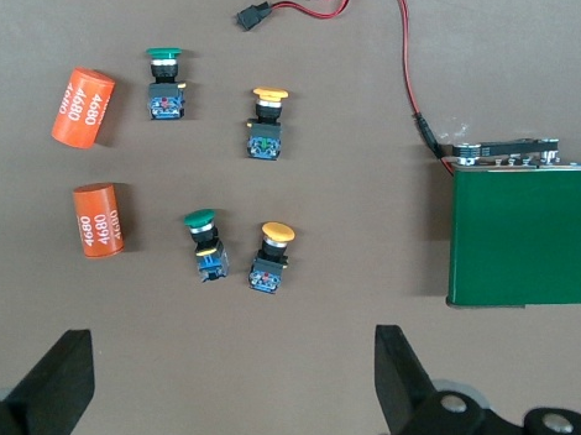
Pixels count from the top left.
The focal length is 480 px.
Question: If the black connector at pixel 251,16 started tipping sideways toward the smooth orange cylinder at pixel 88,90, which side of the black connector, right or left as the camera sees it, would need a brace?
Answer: left

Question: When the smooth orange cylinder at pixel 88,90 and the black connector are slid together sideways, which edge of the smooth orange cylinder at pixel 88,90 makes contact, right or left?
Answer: right

